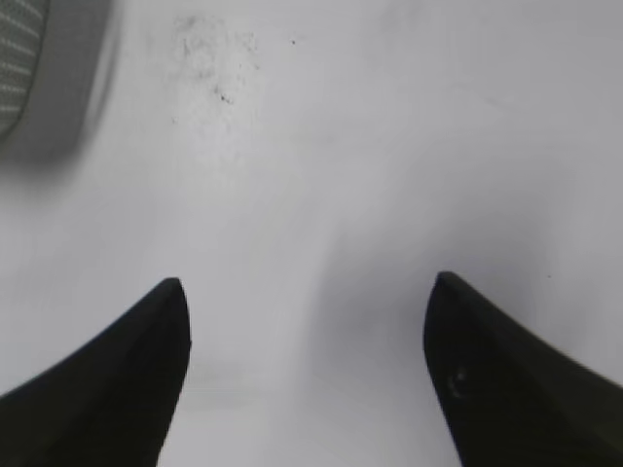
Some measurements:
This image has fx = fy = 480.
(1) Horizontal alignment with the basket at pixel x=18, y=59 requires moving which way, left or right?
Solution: left
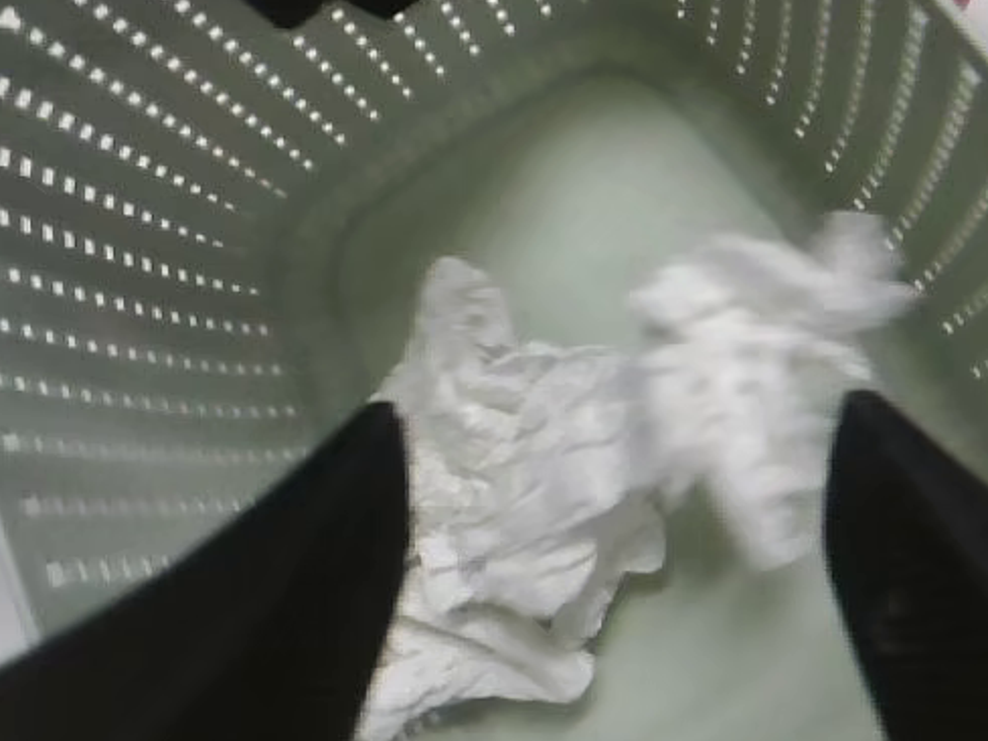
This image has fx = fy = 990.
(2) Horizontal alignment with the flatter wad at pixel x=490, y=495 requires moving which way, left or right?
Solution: left
